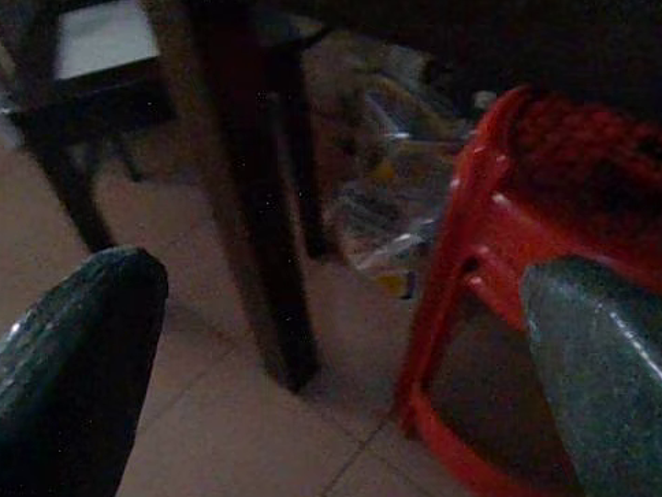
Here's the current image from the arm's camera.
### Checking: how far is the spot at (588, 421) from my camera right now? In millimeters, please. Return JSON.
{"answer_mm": 80}

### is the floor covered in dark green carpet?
no, it's pale tiles

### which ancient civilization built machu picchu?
the inca built machu picchu in the 15th century.

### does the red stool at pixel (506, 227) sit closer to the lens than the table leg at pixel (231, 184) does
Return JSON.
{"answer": true}

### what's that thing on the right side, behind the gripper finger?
it's a red plastic stool.

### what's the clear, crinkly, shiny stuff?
it looks like clear plastic bags or packaging with something inside.

